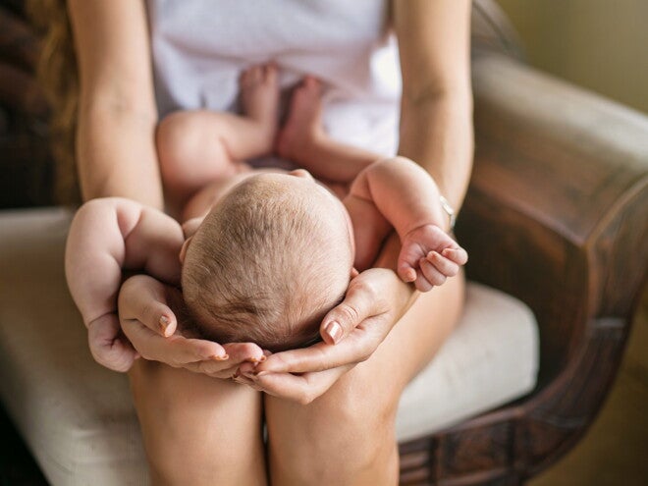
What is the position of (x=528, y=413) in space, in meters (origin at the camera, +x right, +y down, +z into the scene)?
(0.28, 0.23, 1.18)

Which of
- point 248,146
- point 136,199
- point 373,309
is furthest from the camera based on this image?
point 248,146

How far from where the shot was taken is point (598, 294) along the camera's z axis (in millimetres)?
1123

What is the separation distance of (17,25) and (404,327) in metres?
1.36

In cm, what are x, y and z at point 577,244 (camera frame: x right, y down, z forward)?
(32, 0, 110)

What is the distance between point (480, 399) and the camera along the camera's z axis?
1.13 metres

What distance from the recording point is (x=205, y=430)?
0.84 meters

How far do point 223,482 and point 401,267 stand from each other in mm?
277

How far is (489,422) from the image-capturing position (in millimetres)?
1166

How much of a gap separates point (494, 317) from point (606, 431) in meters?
0.61

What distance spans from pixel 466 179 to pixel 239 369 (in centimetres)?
45

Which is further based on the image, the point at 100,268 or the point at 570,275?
the point at 570,275

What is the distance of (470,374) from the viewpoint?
3.63 feet

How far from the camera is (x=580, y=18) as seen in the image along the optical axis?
2002mm

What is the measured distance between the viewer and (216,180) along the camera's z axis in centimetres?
115

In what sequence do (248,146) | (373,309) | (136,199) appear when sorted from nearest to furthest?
(373,309) < (136,199) < (248,146)

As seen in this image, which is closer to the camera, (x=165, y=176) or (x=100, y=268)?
(x=100, y=268)

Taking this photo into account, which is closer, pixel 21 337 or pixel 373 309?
pixel 373 309

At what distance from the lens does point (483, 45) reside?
4.85ft

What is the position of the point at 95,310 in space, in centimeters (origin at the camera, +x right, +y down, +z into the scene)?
(-23, 7, 87)

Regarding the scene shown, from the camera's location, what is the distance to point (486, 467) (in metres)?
1.19

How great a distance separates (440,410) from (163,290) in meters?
0.41

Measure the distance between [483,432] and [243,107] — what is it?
0.57 metres
